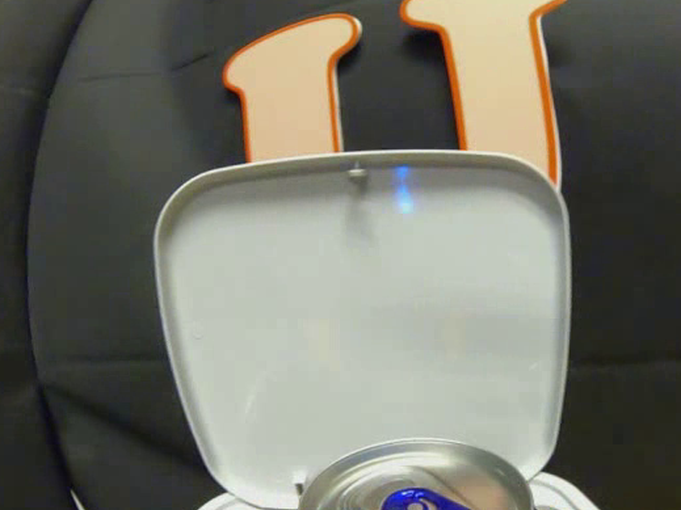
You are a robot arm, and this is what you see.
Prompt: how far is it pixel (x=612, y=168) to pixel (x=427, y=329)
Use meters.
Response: 0.218 m

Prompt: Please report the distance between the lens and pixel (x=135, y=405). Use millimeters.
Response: 458 mm

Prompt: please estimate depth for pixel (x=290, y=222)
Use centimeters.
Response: 20.7 cm

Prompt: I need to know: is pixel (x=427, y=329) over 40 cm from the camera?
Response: No

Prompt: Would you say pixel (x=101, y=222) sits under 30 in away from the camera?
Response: Yes

